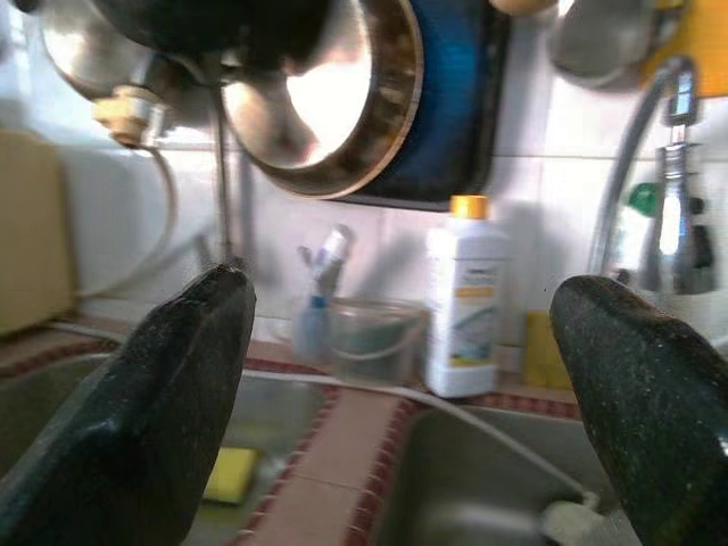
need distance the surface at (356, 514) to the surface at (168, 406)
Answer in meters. roughly 0.333 m
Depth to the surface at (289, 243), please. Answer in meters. Looks like 0.644 m.
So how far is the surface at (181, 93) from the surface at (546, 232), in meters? approx 0.507 m
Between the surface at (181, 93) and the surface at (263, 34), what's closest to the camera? It looks like the surface at (263, 34) is nearer.
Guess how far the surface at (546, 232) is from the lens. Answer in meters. It's roughly 0.559 m from the lens.
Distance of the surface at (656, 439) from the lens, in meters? Looks like 0.065 m.
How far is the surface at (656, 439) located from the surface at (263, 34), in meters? ~0.534 m
